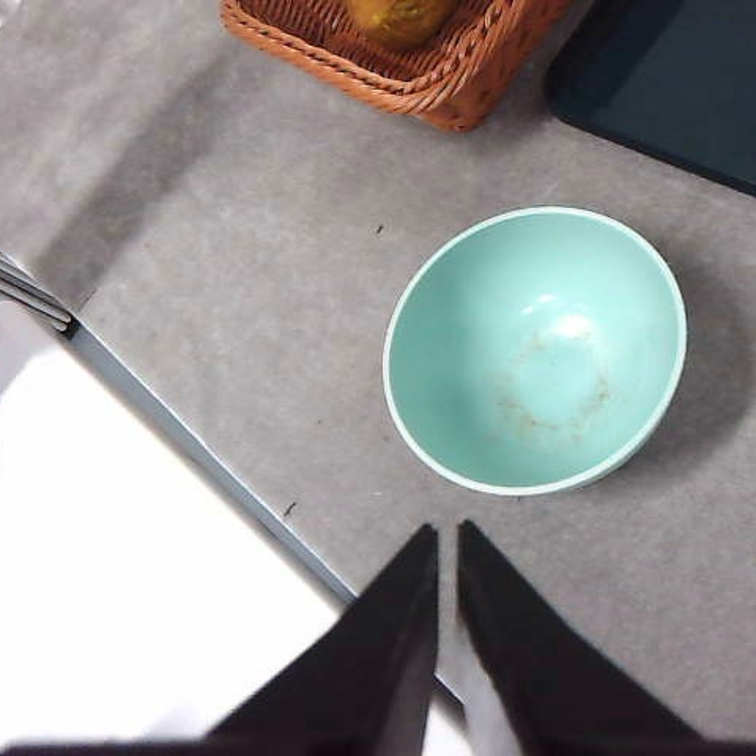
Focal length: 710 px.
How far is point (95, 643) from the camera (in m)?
0.37
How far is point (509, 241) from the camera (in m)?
0.30
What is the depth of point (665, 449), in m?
0.30
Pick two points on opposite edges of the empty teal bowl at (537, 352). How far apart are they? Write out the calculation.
True size ≈ 11.7 cm
Edges: (384, 373), (686, 329)
Size in the image = √((686 − 384)² + (373 − 329)²) = 305 px
